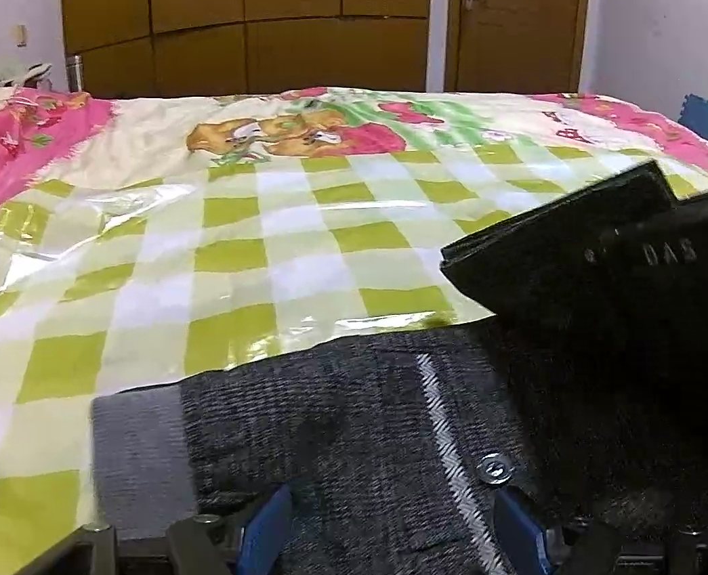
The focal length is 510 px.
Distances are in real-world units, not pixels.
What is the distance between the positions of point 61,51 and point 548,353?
8.143 feet

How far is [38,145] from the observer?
0.841 meters

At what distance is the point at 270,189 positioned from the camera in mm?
523

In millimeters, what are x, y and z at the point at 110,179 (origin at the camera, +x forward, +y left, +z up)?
(616, 325, 155)

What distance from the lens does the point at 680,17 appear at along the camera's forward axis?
1.982m

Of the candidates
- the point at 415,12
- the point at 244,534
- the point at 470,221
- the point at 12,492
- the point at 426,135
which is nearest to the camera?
the point at 244,534

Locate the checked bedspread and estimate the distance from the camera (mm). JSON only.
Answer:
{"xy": [253, 259], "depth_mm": 381}

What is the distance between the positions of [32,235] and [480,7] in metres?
2.872

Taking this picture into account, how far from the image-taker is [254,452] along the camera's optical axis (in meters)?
0.174

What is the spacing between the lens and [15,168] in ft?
2.105

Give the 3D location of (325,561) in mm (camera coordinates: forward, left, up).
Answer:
(163, 12, -97)

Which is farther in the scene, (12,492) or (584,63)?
(584,63)

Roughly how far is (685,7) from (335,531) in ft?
9.588

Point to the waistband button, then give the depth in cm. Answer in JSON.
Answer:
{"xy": [494, 467], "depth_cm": 19.3}

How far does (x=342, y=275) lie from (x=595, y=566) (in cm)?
29.1

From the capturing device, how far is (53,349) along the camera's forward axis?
0.283m

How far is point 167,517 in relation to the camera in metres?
0.157

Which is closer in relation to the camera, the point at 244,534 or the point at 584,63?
the point at 244,534

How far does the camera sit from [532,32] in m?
2.698
